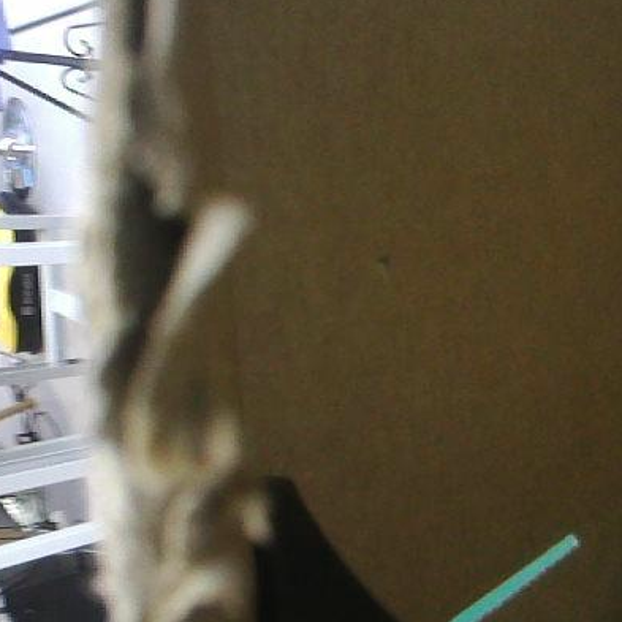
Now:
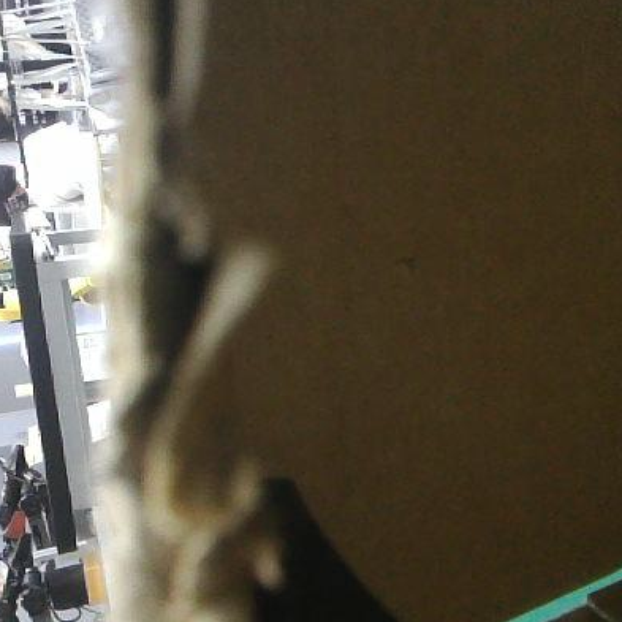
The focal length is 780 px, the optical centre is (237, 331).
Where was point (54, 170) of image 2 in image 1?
out of view
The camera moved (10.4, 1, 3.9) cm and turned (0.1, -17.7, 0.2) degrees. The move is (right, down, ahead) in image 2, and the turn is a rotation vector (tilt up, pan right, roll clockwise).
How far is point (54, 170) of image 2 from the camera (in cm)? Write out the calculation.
In image 1: out of view, so can't triangulate
Estimated depth ≈ 369.0 cm
